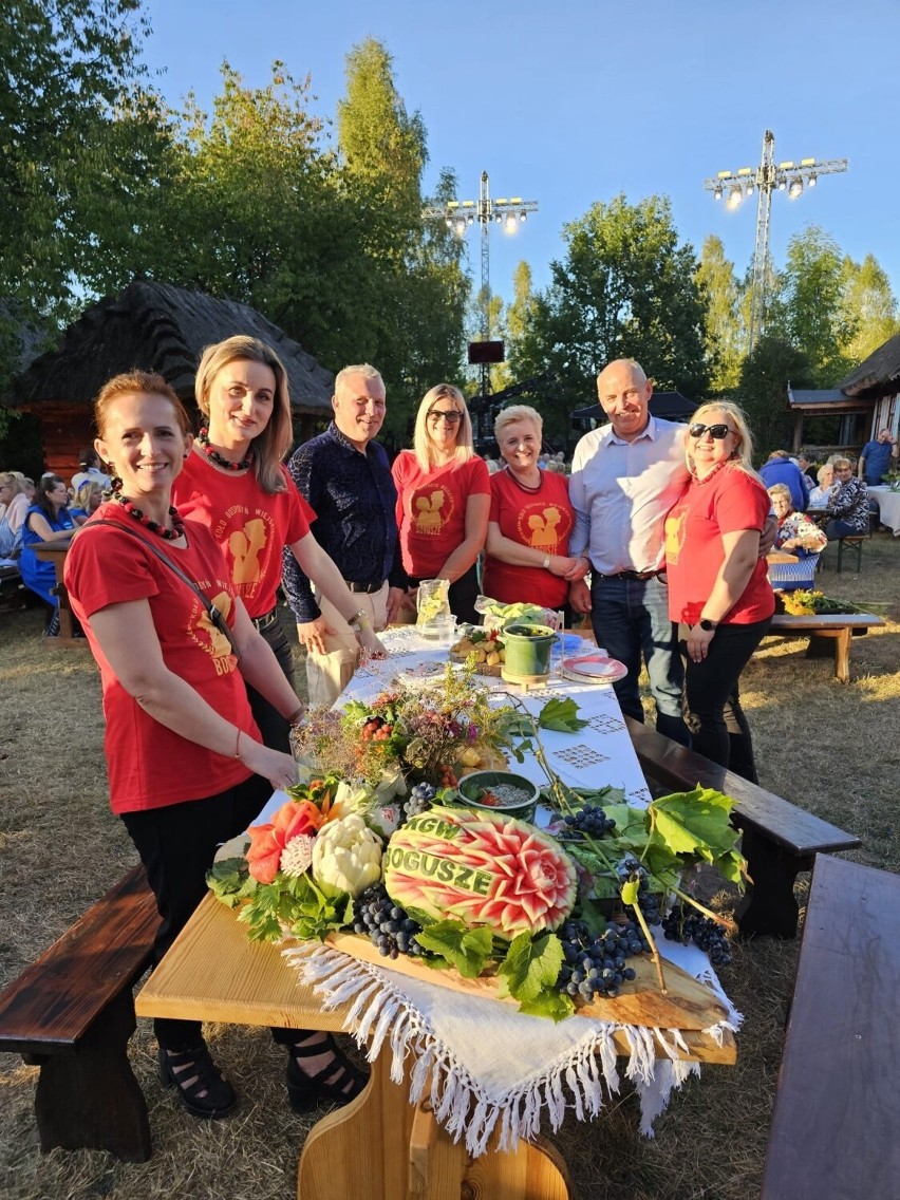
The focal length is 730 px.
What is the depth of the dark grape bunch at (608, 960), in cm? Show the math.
Edge pixels: (564, 954), (649, 954)
True span ~ 13.1 cm
Span in pixels = 649 - 564 = 85 px
Depth = focal length * true span / span in pixels = 730 * 13.1 / 85 = 112.5 cm
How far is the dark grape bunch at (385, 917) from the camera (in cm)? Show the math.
Edge pixels: (363, 893), (424, 955)
True span ~ 14.4 cm
Span in pixels = sqrt((424 - 363)**2 + (955 - 893)**2) = 87 px
Depth = focal length * true span / span in pixels = 730 * 14.4 / 87 = 120.8 cm
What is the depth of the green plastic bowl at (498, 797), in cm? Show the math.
Edge pixels: (459, 781), (538, 801)
True span ~ 17.7 cm
Span in pixels = sqrt((538 - 459)**2 + (801 - 781)**2) = 81 px
Depth = focal length * true span / span in pixels = 730 * 17.7 / 81 = 159.5 cm
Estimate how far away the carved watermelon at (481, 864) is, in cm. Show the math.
Edge pixels: (387, 846), (576, 894)
True span ~ 31.6 cm
Span in pixels = sqrt((576 - 387)**2 + (894 - 846)**2) = 195 px
Depth = focal length * true span / span in pixels = 730 * 31.6 / 195 = 118.3 cm
